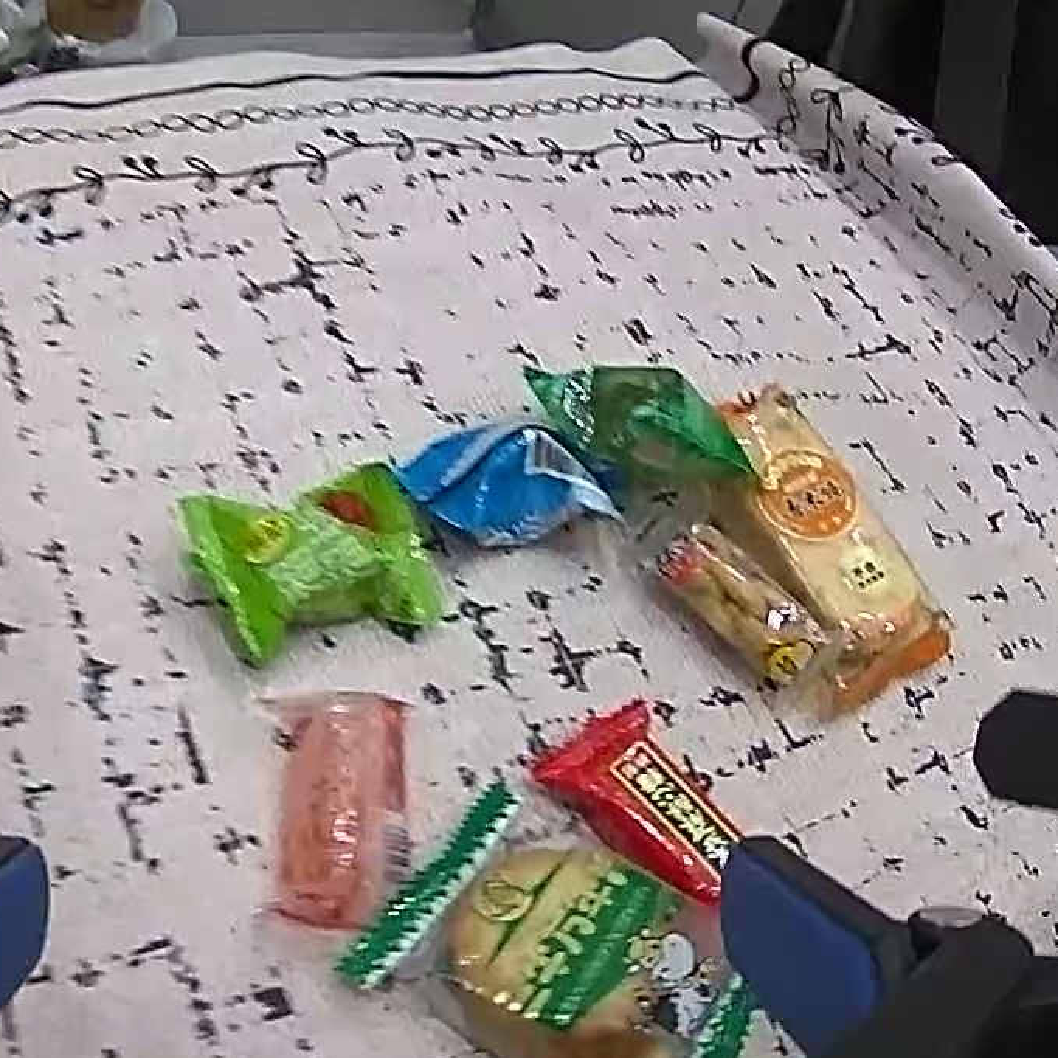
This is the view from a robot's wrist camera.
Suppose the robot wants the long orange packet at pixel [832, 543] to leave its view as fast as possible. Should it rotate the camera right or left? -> left
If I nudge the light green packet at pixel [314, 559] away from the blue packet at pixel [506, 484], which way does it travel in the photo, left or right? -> left
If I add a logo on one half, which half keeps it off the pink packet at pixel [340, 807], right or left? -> right
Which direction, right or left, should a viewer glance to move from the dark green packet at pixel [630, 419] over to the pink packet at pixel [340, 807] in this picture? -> left
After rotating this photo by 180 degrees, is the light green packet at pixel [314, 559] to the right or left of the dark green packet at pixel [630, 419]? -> right
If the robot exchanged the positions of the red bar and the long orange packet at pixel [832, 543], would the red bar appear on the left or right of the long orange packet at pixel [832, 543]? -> right
